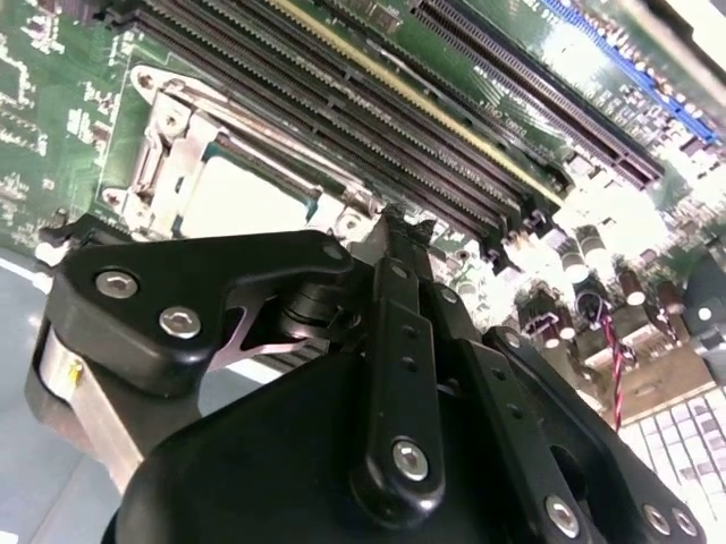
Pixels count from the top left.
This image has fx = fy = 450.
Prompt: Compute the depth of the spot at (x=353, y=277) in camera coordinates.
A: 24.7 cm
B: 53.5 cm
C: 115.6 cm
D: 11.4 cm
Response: D

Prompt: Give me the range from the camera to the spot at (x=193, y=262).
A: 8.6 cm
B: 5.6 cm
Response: A

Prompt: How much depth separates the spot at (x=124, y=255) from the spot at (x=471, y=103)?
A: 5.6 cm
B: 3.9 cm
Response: A

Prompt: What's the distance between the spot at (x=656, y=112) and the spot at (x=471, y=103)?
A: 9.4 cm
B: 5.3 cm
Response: B

